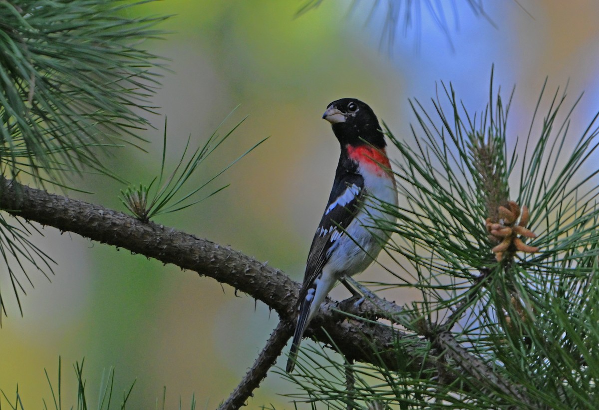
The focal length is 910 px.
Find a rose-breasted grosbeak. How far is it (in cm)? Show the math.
Pixel: (347, 211)
Edges: (291, 369), (371, 110)
Size in pixels = sqrt((371 - 291)^2 + (369 - 110)^2) = 271 px
True size: about 18.3 cm
Depth = focal length * true size / size in pixels = 910 * 18.3 / 271 = 61.5 cm
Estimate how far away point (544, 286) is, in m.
0.35
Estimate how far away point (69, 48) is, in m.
0.39
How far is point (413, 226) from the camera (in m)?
0.37
